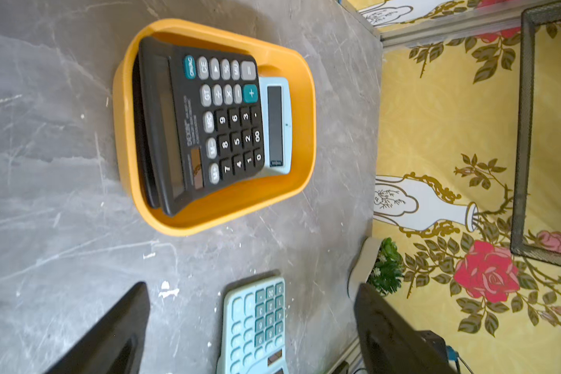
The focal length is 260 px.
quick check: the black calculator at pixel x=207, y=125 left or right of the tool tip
Left
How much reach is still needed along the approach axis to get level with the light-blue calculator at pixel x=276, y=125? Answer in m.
0.249 m
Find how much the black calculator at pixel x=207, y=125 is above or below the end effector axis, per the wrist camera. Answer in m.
Up by 0.003 m
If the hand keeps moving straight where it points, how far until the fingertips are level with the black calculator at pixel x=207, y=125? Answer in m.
0.149 m
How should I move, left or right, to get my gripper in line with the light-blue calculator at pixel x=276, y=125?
Right
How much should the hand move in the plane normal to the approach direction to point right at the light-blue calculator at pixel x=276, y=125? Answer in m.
Right by 0.036 m and down by 0.037 m
